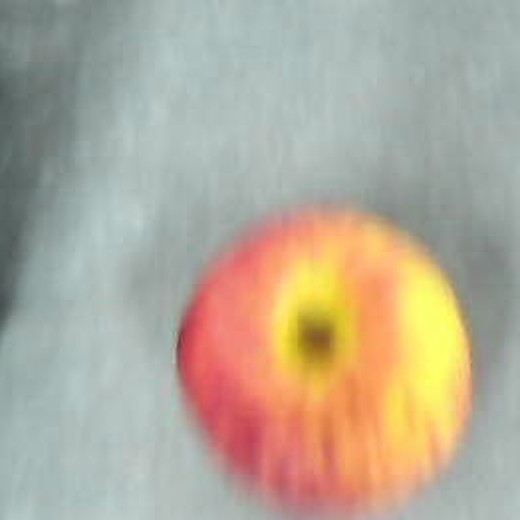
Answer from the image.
[request] In this image, is the apple at (x=322, y=354) narrower than 14 centimeters? True or false?
[reply] true
